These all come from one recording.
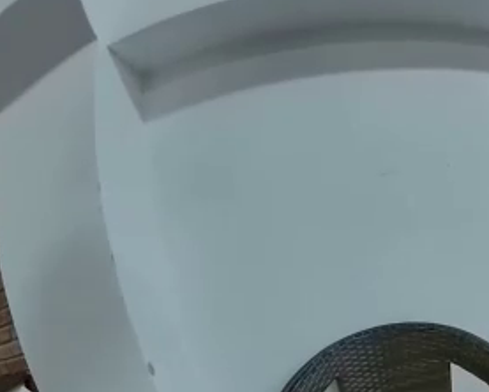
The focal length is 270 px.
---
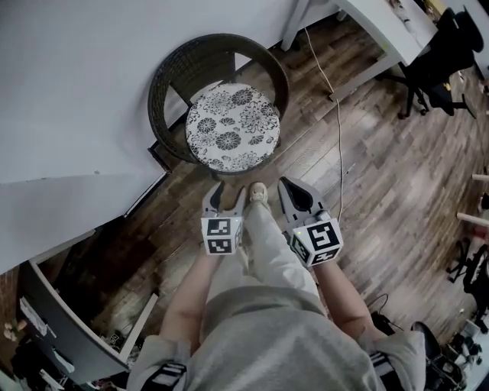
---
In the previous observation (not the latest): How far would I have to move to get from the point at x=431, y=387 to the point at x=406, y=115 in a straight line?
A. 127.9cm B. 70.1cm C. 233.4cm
B
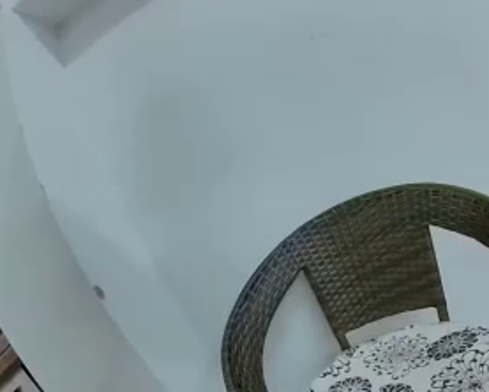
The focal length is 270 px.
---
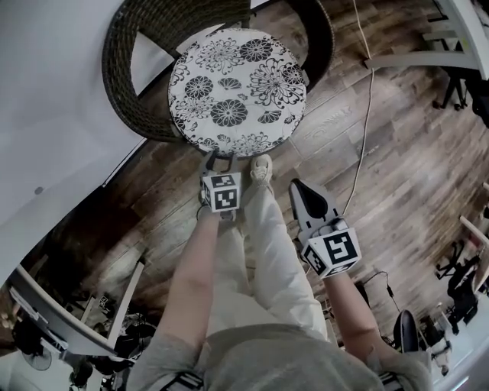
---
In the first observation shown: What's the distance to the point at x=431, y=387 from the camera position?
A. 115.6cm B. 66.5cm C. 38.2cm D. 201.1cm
C
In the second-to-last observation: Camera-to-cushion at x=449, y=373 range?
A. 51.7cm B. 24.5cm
B
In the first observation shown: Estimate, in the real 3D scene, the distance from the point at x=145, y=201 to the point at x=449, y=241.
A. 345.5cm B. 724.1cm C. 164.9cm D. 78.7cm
D
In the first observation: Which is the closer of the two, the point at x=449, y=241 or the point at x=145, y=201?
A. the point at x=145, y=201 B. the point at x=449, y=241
B
